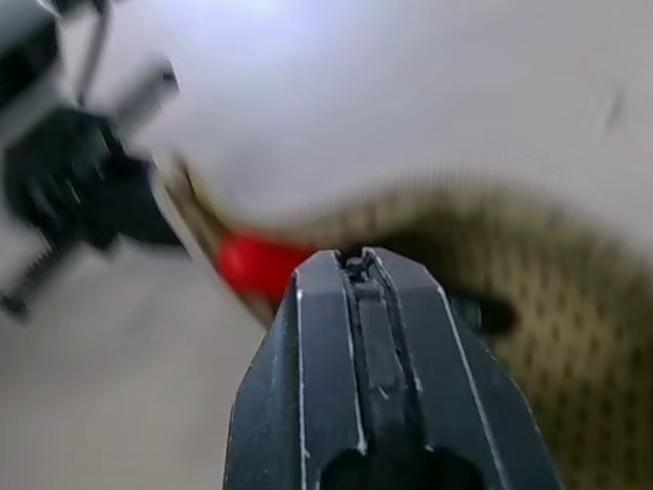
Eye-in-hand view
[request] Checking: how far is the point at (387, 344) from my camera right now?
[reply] 6.9 centimetres
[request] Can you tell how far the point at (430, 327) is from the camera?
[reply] 7.1 centimetres
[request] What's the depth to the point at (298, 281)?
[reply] 7.9 centimetres
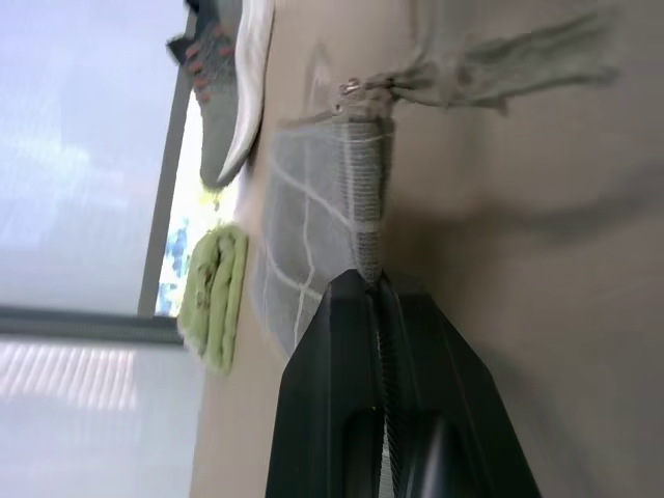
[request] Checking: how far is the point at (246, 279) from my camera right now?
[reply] 42.3 centimetres
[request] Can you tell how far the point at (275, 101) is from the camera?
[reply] 43.1 centimetres
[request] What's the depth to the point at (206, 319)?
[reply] 42.7 centimetres
